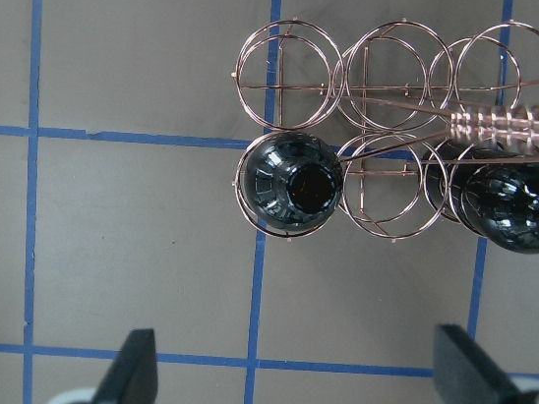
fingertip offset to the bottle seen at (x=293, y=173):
0.5 cm right / 5.0 cm up / 7.1 cm forward
